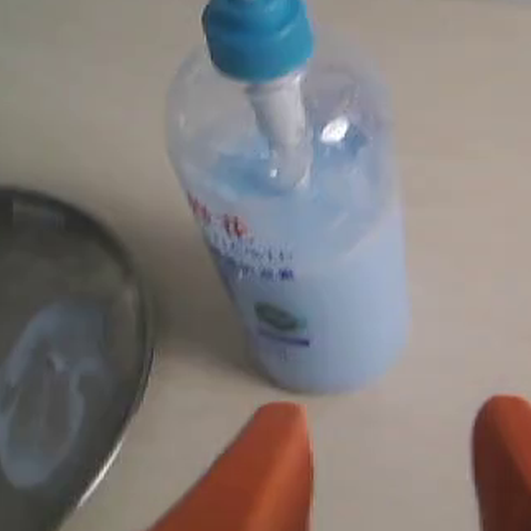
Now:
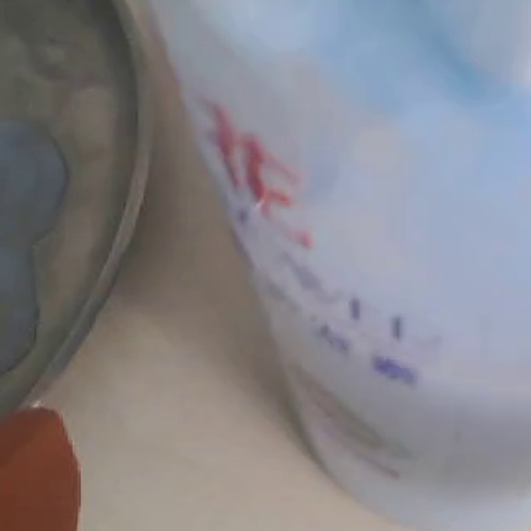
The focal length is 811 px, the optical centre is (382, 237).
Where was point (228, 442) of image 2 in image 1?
[233, 396]
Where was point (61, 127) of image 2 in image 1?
[91, 291]
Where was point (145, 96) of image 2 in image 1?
[132, 260]
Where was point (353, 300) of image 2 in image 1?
[269, 251]
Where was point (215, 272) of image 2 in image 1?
[198, 328]
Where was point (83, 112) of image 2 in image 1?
[100, 280]
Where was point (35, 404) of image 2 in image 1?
[134, 413]
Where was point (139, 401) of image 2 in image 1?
[183, 396]
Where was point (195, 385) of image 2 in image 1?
[208, 379]
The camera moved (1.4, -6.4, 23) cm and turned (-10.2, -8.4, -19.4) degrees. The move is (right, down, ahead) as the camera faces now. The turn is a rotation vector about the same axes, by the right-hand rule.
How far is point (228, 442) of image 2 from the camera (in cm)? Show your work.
In image 1: (233, 396)
Lens distortion: small
Without the rotation = (233, 396) rotated by (10.2, 8.4, 19.4) degrees = (334, 214)
Shift in y = 214 - 442 = -228 px
Pixels from centre = 214 - 237 = -23 px
Depth = (focal length × move down - pixels from centre × move ahead) / shift = (811 × (-6.4) - (-23) × 23) / (-228) = (-5190.4 - (-529)) / (-228) = -4661.4 / (-228) = 20.4 cm
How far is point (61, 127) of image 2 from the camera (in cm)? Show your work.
In image 1: (91, 291)
Lens distortion: small
Without the rotation = (91, 291) rotated by (10.2, 8.4, 19.4) degrees = (237, 72)
Shift in x = 237 - 61 = 176 px
Pixels from centre = 237 - 382 = -145 px
Depth = (focal length × move right - pixels from centre × move ahead) / shift = (811 × 1.4 - (-145) × 23) / 176 = (1135.4 - (-3335)) / 176 = 4470.4 / 176 = 25.4 cm
